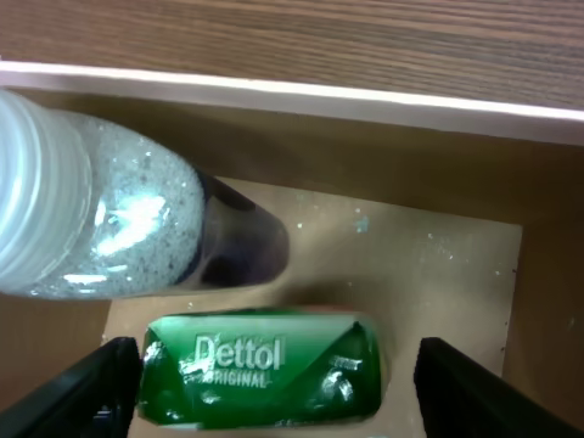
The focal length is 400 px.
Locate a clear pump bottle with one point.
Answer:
[31, 208]

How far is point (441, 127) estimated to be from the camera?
93mm

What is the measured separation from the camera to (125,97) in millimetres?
110

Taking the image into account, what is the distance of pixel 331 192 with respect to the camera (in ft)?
0.599

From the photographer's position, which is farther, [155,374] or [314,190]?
[314,190]

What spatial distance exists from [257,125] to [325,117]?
23mm

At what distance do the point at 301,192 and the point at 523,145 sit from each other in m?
0.109

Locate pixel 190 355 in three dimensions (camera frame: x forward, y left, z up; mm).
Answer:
(88, 23, -31)

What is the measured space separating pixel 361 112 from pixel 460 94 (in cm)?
11.3

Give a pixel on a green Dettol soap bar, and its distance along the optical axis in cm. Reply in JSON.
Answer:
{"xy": [264, 364], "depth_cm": 8.7}

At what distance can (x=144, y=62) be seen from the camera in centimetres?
22.3

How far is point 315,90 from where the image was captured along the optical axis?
0.293ft

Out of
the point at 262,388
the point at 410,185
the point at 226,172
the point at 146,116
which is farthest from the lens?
the point at 226,172

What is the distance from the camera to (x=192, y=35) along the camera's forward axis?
21.9cm

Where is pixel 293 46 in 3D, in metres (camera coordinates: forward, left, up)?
(0.205, -0.001, 0.090)

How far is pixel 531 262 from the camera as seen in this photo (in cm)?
15.6

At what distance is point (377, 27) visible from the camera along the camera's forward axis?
19.8cm

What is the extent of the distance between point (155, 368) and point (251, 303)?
9.9cm

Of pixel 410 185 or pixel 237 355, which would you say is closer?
pixel 237 355
